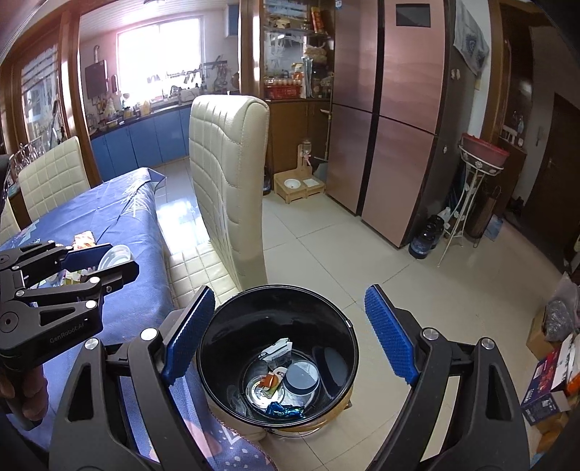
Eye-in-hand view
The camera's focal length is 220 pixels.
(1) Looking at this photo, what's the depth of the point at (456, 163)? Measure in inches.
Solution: 47.2
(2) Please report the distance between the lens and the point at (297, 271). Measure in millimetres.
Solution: 1264
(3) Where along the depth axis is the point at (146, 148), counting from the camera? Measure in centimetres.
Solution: 244.4
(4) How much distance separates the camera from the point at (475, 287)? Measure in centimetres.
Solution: 108.3
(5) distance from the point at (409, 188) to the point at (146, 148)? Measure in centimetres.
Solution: 307.9
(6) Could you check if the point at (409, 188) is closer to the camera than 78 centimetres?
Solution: No
